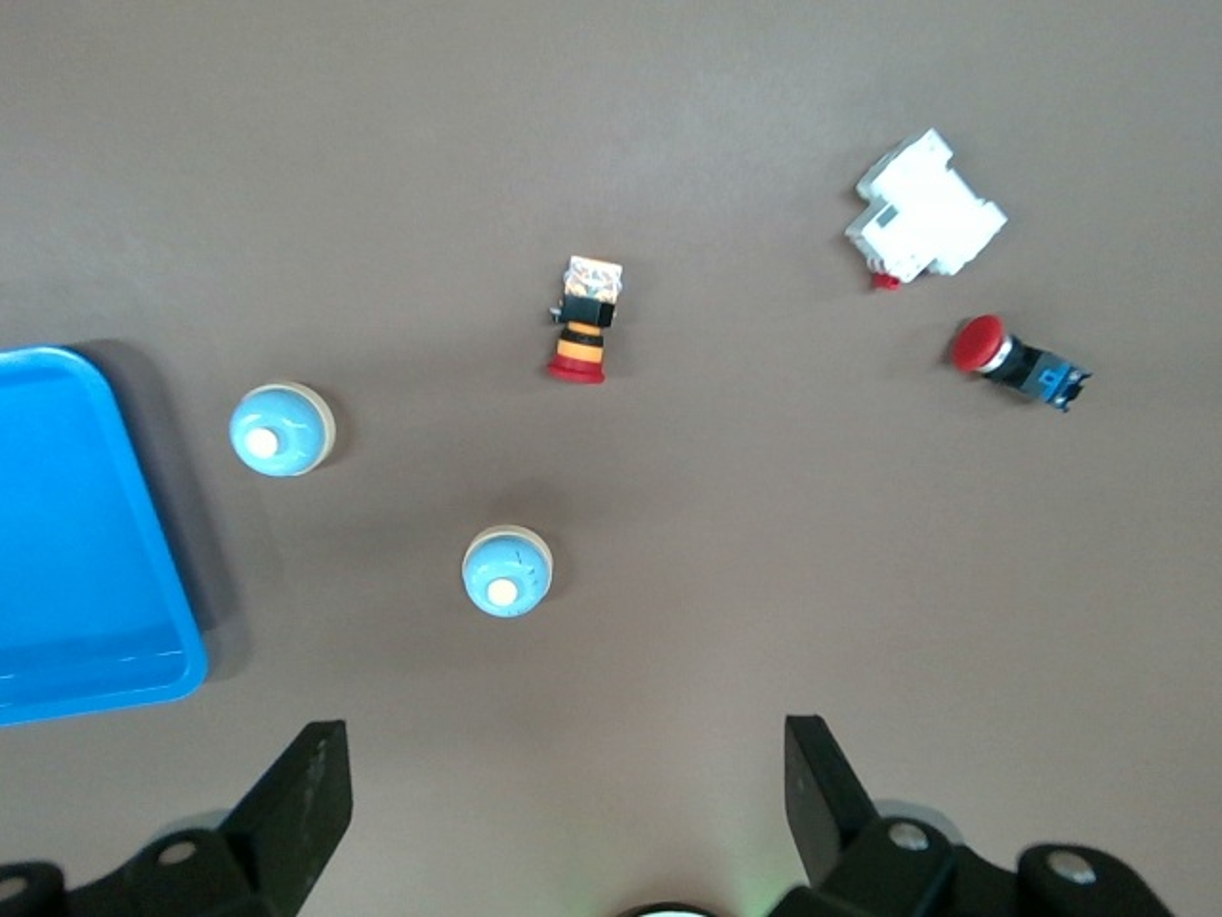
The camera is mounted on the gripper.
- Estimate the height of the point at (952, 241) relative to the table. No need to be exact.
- 3cm
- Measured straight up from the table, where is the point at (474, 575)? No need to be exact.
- 3cm
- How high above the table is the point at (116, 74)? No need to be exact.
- 0cm
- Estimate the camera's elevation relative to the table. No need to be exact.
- 49cm
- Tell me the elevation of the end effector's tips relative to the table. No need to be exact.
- 35cm
